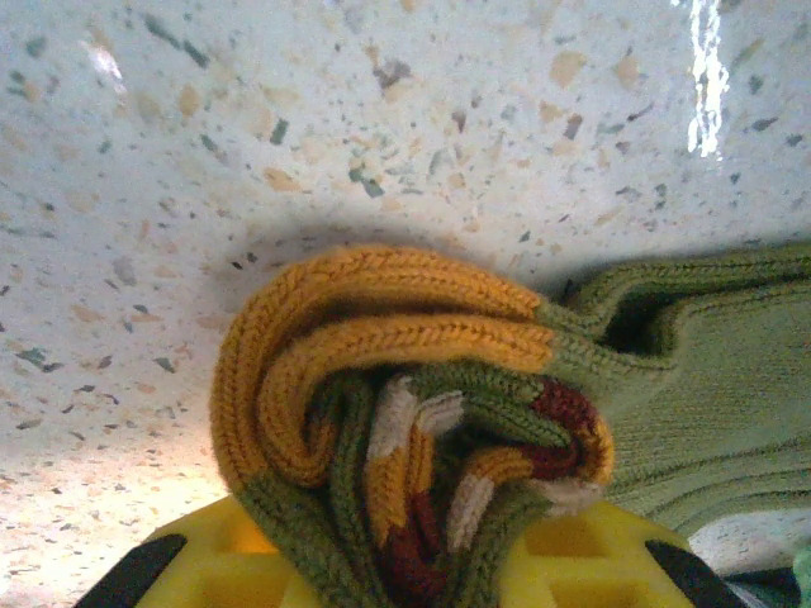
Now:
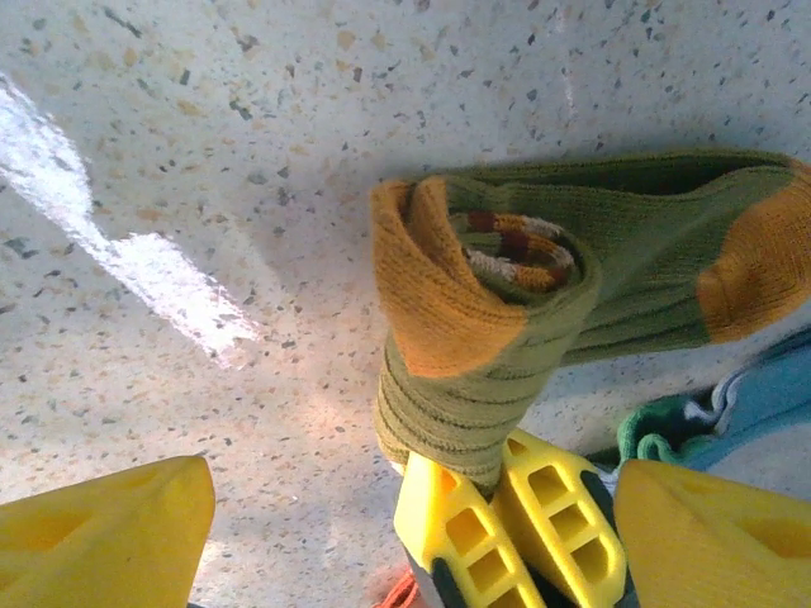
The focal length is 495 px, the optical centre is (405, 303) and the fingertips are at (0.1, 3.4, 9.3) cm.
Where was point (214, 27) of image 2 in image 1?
[337, 46]
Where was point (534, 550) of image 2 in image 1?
out of view
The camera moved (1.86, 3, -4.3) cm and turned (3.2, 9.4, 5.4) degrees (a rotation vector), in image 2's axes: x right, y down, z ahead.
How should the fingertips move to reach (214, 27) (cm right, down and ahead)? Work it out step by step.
Same point in image 1: (337, 46)
Lens distortion: small
Without the rotation = (337, 46) rotated by (-3.2, -9.4, -5.4) degrees = (231, 82)
Parallax in y = 82 − 27 = 55 px
Pixels from centre = 82 − 303 = -221 px
Depth = (focal length × move down − pixels from centre × move ahead) ÷ parallax = (495 × 3 − (-221) × (-4.3)) ÷ 55 = (1485 − 950.3) ÷ 55 = 534.7 ÷ 55 = 9.7 cm
Right of the camera = (x − centre x) × depth ÷ focal length = (214 − 405) × 9.7 ÷ 495 = -3.7 cm
Down from the camera = (y − centre y) × depth ÷ focal length = (27 − 303) × 9.7 ÷ 495 = -5.4 cm
Offset = (right, down, depth) − fingertips = (-3.7, -5.4, 9.7) − (0.1, 3.4, 9.3) = (-3.8, -8.8, 0.4) cm
Between the fingers? no
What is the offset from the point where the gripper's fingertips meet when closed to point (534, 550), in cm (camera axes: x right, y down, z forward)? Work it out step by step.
Same point in image 1: out of view, so can't triangulate
Estimated depth ≈ 14.8 cm
Right of the camera = (x − centre x) × depth ÷ focal length = (534 − 405) × 14.8 ÷ 495 = 3.9 cm
Down from the camera = (y − centre y) × depth ÷ focal length = (550 − 303) × 14.8 ÷ 495 = 7.4 cm
Offset = (right, down, depth) − fingertips = (3.9, 7.4, 14.8) − (0.1, 3.4, 9.3) = (3.8, 4.0, 5.5) cm
Between the fingers? no
